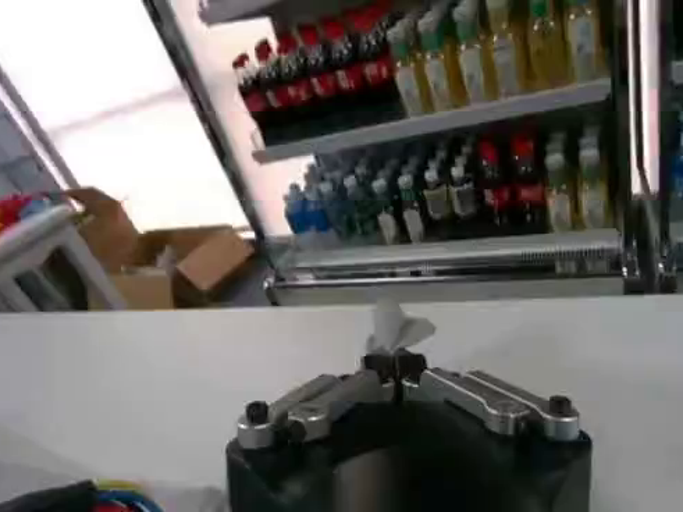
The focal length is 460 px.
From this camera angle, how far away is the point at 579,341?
267 millimetres

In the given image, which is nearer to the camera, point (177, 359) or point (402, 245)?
point (177, 359)

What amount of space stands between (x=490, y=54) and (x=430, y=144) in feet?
1.263

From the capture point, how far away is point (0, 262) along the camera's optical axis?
108.0cm

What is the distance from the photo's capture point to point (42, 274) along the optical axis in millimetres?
2236

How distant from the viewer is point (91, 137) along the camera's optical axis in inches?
101.79

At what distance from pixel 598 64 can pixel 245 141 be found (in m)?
1.604

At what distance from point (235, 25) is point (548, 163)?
141.7 cm

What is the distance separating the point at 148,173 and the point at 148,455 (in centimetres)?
248.4

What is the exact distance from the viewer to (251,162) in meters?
2.198

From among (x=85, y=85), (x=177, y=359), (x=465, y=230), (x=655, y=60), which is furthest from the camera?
(x=85, y=85)

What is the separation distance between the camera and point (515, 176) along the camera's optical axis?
3.370ft

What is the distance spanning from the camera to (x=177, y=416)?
13.55 inches

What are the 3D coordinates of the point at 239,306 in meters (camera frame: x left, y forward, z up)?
(0.441, 2.065, -0.224)

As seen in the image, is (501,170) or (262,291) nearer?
(501,170)

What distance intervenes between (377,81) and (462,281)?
51.8 centimetres

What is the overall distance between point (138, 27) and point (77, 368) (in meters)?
2.034

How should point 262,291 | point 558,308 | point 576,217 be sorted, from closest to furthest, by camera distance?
point 558,308
point 576,217
point 262,291

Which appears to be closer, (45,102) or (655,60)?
(655,60)

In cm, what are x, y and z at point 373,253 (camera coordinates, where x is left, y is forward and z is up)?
(-8.8, 124.3, 0.5)

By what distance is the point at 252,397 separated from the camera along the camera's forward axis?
1.085ft

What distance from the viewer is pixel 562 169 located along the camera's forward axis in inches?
37.91

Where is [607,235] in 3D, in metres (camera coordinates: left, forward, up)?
(-0.593, 0.977, 0.045)
